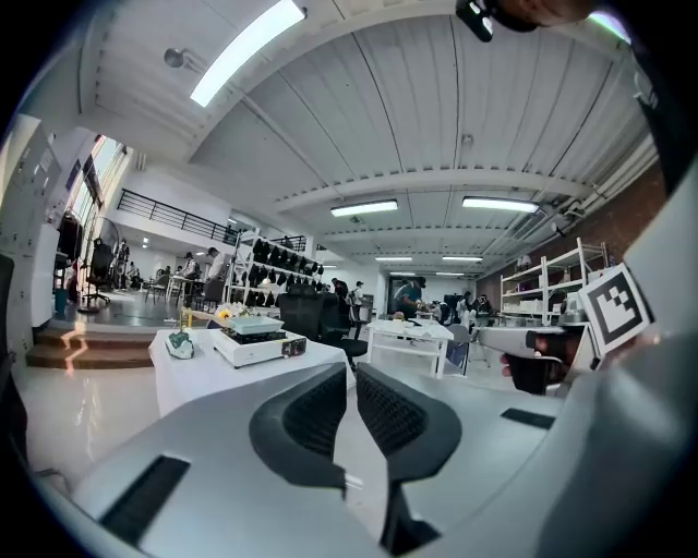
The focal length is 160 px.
The spot at pixel x=388, y=154 nearer to the lens than the spot at pixel x=363, y=183?
=> Yes
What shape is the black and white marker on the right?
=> The marker is square.
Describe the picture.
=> A wide fisheye view past a gripper's two black fingers shows a large, bright workroom with white tables, black chairs, shelves and several people in the background.
closer one? the spot at pixel x=259, y=344 / the spot at pixel x=226, y=306
=> The spot at pixel x=259, y=344.
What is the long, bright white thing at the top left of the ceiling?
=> It is a ceiling light.
Please compute the straight-line distance between the spot at pixel x=226, y=306 and the spot at pixel x=259, y=344.
=> The distance is about 0.47 m.
